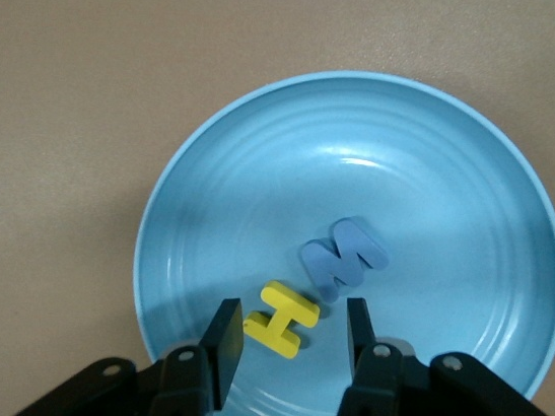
You point straight at the blue plate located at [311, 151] after moving 7 mm to the right and 67 mm up.
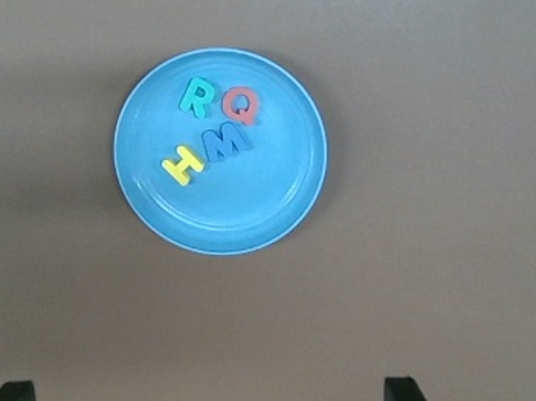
You point straight at the blue plate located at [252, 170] after moving 17 mm to the right and 14 mm up.
